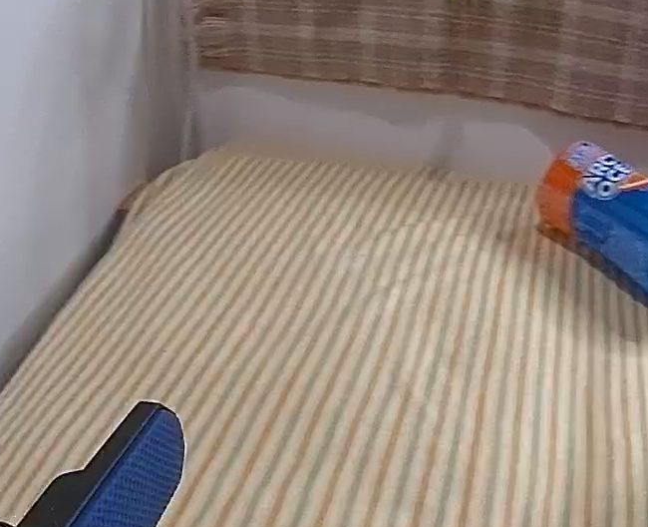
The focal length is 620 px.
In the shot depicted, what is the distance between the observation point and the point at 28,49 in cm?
34.1

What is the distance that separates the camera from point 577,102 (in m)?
0.413

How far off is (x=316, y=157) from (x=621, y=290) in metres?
0.260

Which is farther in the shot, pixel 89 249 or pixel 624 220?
pixel 89 249

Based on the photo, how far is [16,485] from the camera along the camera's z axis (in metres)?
0.240

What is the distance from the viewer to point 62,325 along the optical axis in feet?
1.090

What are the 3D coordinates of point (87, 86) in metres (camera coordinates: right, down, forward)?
(-0.175, -0.124, 0.408)

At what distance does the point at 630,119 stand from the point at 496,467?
0.293m

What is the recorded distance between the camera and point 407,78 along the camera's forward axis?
1.468 ft

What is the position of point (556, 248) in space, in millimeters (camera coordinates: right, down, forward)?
(155, -10, 388)

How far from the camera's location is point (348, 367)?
303 mm

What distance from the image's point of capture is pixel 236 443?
266 millimetres

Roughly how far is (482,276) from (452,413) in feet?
0.370

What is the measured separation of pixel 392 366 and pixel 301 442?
6.5 centimetres

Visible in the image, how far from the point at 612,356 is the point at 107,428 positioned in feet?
0.860

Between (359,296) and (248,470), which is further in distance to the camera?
(359,296)

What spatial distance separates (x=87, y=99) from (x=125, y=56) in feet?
0.174

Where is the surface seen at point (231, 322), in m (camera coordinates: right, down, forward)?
(-0.051, 0.032, 0.332)

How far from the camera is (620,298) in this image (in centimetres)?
34.4

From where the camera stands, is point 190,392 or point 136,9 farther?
point 136,9

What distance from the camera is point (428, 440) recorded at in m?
0.265

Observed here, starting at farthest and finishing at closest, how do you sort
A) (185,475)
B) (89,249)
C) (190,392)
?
1. (89,249)
2. (190,392)
3. (185,475)

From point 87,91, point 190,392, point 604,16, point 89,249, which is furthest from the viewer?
point 89,249
